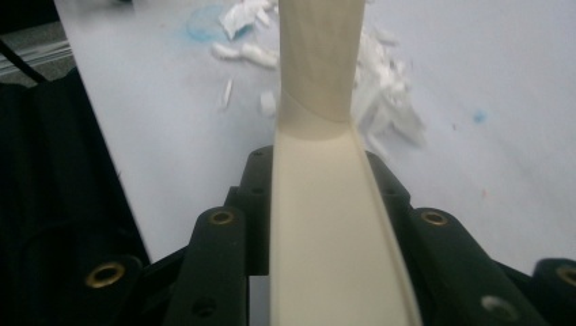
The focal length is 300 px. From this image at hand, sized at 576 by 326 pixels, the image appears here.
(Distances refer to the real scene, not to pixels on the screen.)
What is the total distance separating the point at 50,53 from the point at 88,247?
1353 millimetres

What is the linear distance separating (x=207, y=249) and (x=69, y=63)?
4.647 feet

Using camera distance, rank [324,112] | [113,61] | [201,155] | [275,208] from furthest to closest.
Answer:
[113,61], [201,155], [324,112], [275,208]

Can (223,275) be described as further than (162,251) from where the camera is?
No

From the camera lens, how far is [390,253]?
2.68 inches

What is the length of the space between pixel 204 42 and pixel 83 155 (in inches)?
5.09

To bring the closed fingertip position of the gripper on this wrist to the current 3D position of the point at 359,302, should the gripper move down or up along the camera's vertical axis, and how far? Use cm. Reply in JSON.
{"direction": "down", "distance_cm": 2.0}

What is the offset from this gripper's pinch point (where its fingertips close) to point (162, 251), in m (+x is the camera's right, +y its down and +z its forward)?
(-0.074, 0.038, 0.041)

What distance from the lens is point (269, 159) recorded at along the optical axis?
0.337 ft

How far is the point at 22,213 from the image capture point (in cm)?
19.2

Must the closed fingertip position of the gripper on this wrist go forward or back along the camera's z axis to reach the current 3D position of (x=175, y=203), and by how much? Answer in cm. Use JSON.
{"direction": "forward", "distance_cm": 5.4}

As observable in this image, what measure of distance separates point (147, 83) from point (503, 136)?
9.78 inches

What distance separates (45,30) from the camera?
121.0 cm

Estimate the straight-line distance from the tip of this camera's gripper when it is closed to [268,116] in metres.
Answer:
0.10

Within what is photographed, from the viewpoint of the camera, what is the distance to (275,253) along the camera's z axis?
7.0cm

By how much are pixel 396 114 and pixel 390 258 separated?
0.15 m

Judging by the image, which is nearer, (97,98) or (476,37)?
(97,98)

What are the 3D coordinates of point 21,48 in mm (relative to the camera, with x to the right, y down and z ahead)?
(-1056, -460, 1165)

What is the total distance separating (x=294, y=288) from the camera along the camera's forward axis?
6.3 cm

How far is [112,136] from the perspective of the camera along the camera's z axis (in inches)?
7.24

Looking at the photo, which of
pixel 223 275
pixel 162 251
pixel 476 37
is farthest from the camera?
pixel 476 37

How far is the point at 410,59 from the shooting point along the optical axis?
0.754 ft

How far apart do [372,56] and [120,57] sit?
0.19 m

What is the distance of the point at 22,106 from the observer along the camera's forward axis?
0.25 m

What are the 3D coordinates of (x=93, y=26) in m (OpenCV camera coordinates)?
(-0.151, -0.107, 0.228)

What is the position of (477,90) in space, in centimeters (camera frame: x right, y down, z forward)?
(14.3, -5.5, 21.9)

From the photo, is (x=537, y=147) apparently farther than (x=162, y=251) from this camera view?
Yes
